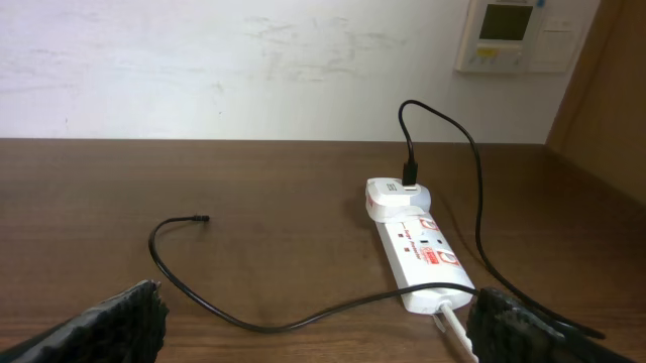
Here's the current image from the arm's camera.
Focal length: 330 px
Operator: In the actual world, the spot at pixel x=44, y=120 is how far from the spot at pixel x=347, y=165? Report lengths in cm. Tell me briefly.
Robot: Somewhere around 52.7 cm.
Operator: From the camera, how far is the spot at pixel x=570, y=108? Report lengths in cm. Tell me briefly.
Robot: Looks like 61.8 cm.
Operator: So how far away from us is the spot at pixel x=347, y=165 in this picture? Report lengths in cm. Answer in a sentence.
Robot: It's 54.3 cm away.
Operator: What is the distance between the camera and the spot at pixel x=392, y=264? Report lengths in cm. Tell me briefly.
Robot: Maybe 33.5 cm.
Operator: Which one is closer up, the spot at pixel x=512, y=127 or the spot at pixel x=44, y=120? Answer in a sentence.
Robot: It's the spot at pixel x=44, y=120.
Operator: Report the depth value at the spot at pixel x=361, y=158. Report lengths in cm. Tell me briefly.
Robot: Depth: 56.9 cm.
